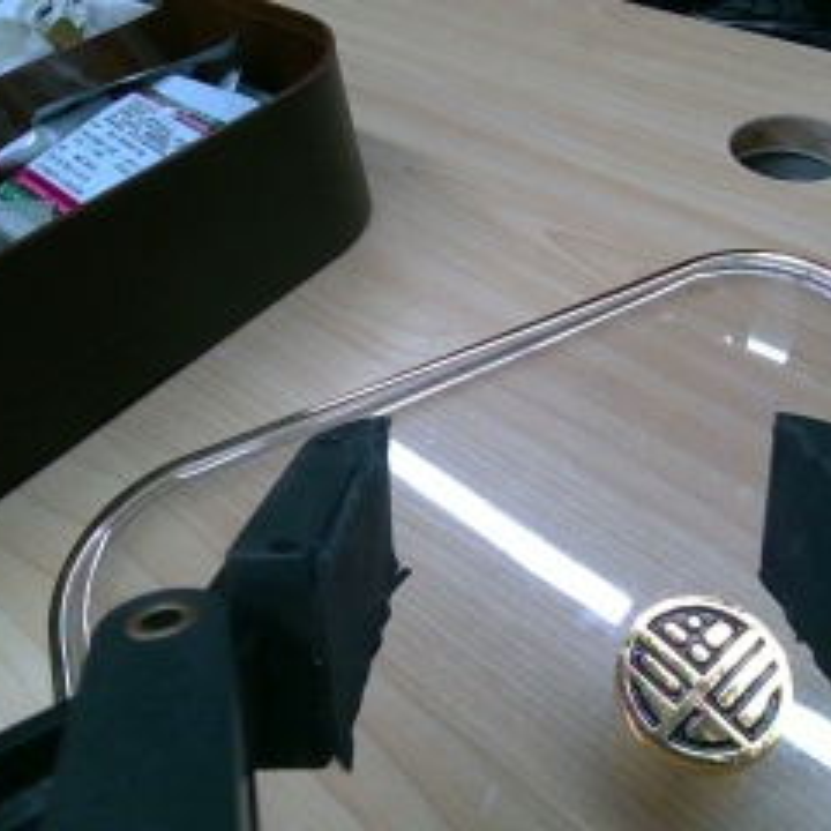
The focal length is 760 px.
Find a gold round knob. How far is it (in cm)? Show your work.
Location: (701, 659)
Endpoints: (620, 654), (785, 708)
Size in pixels = √((785 - 620)² + (708 - 654)²) = 174 px
Actual size ≈ 3.1 cm
Depth = focal length × actual size / size in pixels = 760 × 3.1 / 174 = 13.5 cm
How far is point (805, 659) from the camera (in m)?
0.172
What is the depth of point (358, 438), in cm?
9.7
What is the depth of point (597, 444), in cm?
21.5
